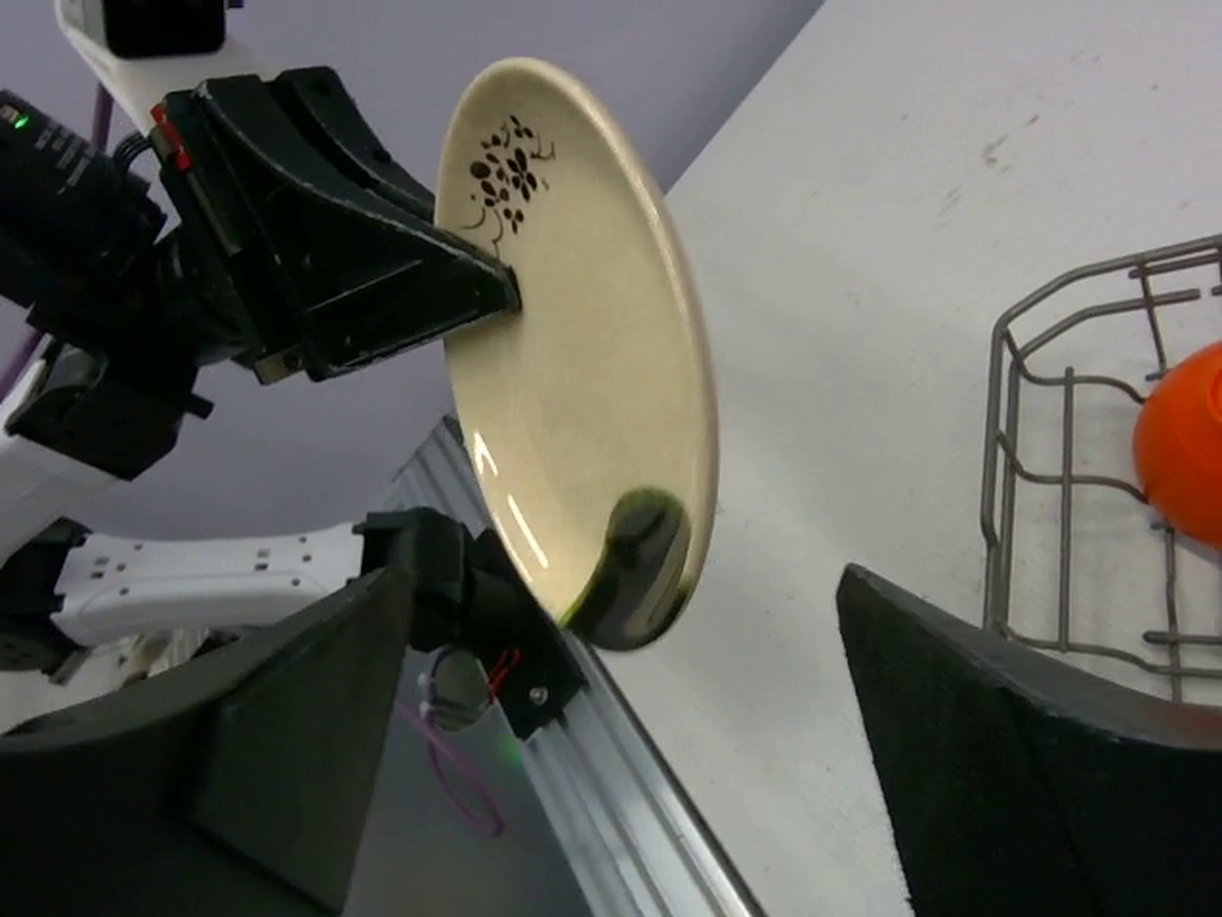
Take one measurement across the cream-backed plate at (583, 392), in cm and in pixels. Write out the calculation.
Physical span ~ 14.1 cm
Opposite edges: (516, 60), (638, 645)
Apparent span = sqrt((638 - 516)**2 + (645 - 60)**2) = 598 px
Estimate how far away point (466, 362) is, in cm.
25.0
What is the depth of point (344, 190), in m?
0.233
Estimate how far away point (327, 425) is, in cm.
77.1
